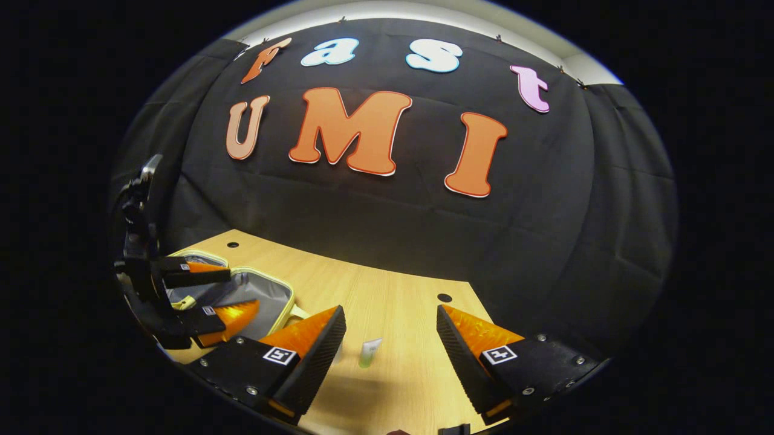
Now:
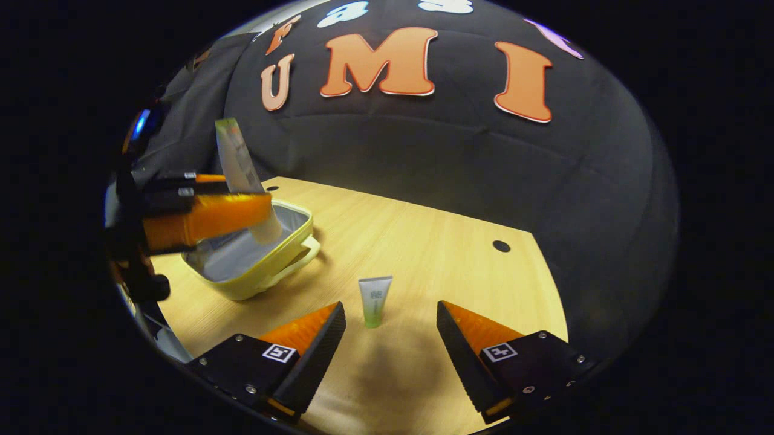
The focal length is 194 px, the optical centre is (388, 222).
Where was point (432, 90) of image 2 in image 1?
[392, 171]
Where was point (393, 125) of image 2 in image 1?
[354, 199]
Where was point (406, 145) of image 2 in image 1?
[363, 218]
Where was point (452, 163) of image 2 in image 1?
[402, 234]
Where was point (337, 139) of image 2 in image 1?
[299, 205]
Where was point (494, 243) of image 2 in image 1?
[439, 296]
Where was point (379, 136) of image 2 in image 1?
[340, 208]
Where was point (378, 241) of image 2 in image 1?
[347, 306]
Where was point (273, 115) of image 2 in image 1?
[236, 164]
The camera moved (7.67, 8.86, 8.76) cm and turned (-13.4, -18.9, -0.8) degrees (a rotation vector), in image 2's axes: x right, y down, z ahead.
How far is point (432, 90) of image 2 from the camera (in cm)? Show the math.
In image 1: (392, 171)
Lens distortion: too large to triangulate
Depth by eye ≈ 38.3 cm
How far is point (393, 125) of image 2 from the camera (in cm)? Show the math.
In image 1: (354, 199)
Lens distortion: too large to triangulate
Depth by eye ≈ 48.9 cm
